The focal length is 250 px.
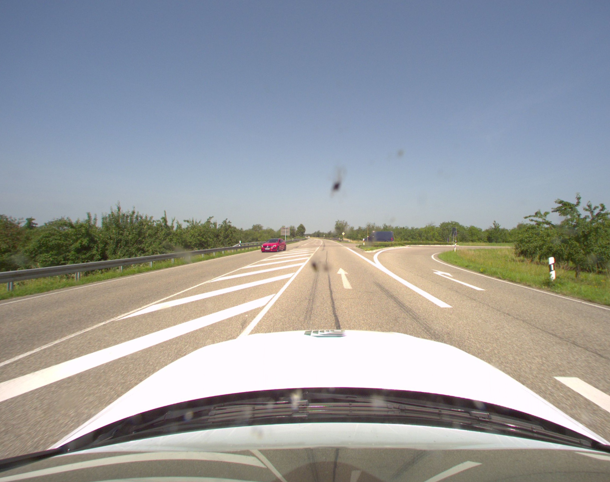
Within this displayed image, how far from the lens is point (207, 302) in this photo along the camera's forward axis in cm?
626

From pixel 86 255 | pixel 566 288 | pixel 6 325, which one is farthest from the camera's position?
pixel 86 255

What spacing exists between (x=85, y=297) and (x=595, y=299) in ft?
44.3

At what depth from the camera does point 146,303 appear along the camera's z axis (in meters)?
6.43

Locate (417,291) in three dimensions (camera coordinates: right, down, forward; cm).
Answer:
(318, 140, 692)

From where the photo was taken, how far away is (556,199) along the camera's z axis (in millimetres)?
15358

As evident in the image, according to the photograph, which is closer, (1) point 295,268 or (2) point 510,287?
(2) point 510,287

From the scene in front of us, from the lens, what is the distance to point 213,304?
609cm

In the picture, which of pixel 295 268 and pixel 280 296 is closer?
pixel 280 296

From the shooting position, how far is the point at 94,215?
19.0 meters

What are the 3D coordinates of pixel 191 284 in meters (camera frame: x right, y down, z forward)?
(-3.84, 1.45, 8.90)

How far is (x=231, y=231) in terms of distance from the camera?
38134 millimetres

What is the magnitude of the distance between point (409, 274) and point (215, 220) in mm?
31640

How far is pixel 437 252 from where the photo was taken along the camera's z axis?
2654 cm

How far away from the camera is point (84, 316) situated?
18.1 ft

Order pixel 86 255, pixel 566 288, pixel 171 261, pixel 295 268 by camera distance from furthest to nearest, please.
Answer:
pixel 86 255
pixel 171 261
pixel 295 268
pixel 566 288

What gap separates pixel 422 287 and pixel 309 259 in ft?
34.4

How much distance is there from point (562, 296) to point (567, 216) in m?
12.2

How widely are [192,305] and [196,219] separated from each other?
24725 mm

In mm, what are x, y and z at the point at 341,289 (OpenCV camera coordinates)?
(1084, 1403, 7405)

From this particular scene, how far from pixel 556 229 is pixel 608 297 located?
13.1 metres

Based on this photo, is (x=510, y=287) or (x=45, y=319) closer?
(x=45, y=319)

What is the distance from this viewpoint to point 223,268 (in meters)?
13.1
